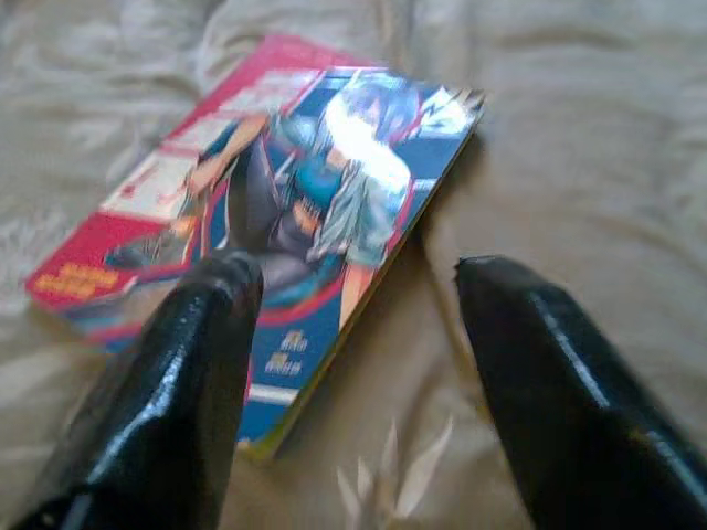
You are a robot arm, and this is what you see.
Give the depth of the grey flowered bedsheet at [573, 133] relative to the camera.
About 23.4cm.

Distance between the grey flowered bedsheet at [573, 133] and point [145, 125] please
Best guess: 23.9cm.

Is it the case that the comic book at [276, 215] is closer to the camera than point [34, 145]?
Yes

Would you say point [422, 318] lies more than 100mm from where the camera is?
Yes

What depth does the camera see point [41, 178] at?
Looks like 24.0cm.

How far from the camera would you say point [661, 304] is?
Estimated at 18.9cm.

